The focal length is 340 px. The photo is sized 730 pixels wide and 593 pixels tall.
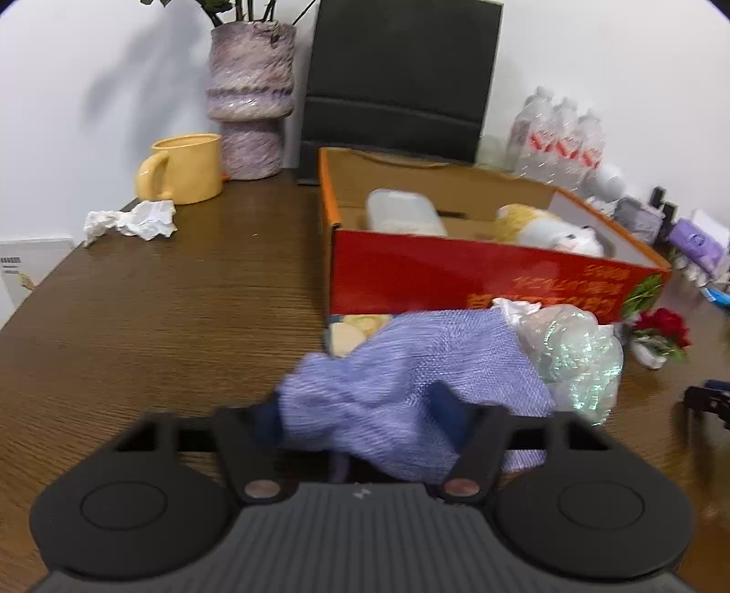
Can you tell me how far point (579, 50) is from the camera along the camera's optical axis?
41.0 cm

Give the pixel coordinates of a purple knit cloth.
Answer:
(411, 383)

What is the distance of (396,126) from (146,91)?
1.512ft

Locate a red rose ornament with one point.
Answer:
[662,333]

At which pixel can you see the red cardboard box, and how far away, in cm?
(479, 274), 19.6 cm

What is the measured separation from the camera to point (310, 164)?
0.440 metres

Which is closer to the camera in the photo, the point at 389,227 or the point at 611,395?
the point at 611,395

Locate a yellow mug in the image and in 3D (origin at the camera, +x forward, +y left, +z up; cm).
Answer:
(183, 169), at (33.9, 21.2, 16.1)

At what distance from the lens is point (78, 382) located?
0.146m

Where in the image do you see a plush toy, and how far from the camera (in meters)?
[548,231], 0.263 meters

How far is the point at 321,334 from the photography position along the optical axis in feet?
0.696

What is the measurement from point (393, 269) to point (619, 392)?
0.624ft

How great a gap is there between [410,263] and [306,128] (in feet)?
1.083

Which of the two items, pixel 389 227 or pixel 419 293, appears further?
pixel 389 227

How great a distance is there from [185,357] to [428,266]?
0.150 metres

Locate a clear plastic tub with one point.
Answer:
(404, 212)

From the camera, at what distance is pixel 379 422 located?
0.122m

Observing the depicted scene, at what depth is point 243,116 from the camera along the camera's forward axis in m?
0.385

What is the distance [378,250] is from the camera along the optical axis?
0.583ft

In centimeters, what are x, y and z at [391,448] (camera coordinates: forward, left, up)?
(11.9, -1.1, -5.3)

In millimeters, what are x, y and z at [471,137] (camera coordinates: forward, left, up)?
(427, -155, 240)

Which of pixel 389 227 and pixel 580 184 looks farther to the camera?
pixel 580 184

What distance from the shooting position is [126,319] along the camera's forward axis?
0.196 metres
